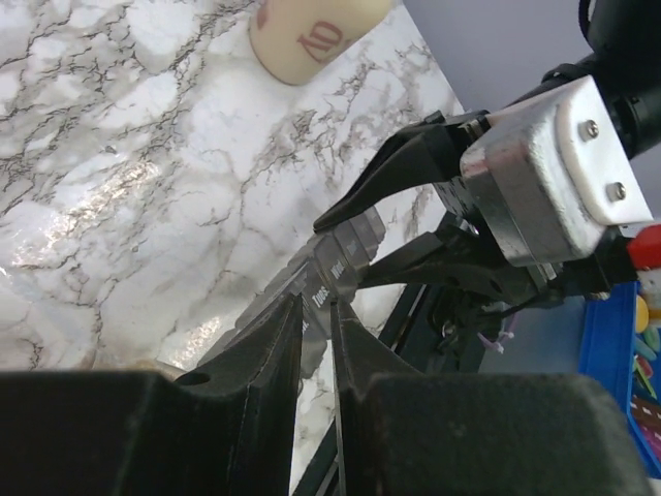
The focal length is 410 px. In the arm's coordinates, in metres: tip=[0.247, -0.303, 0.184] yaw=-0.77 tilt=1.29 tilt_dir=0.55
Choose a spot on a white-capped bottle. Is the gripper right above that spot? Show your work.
White-capped bottle: at (300, 36)
Going straight down, the gripper lands at: (161, 341)
Error right in the picture: about 0.058 m
Error up in the picture: about 0.250 m
Picture right, in the arm's axes = (cos(yaw), sin(yaw)) = (cos(-0.77), sin(-0.77)) = (0.718, -0.696)
Picture up, in the arm's axes = (-sin(yaw), cos(yaw)) = (0.696, 0.718)
Move = error right * picture right + error up * picture up = 0.058 * (0.718, -0.696) + 0.250 * (0.696, 0.718) = (0.216, 0.139) m
Target = tip + move = (0.247, -0.303) + (0.216, 0.139) = (0.463, -0.164) m
Length of the move = sqrt(0.216^2 + 0.139^2) = 0.257 m
Lined up (within 0.02 m)? 0.257 >= 0.02, so no
